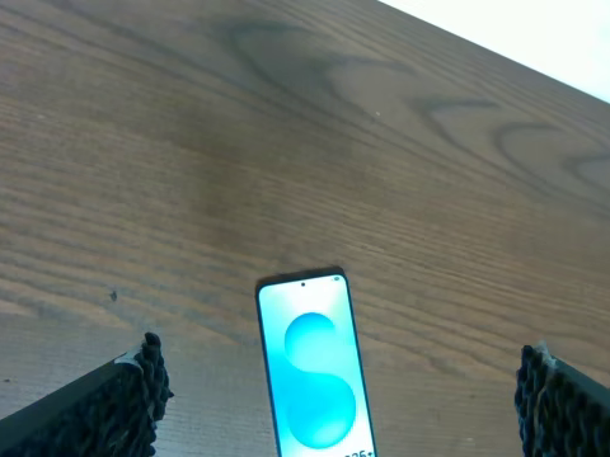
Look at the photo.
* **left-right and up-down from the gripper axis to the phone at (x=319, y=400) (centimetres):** left 2.0 and down 18.3
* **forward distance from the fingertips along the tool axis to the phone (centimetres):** 15.3
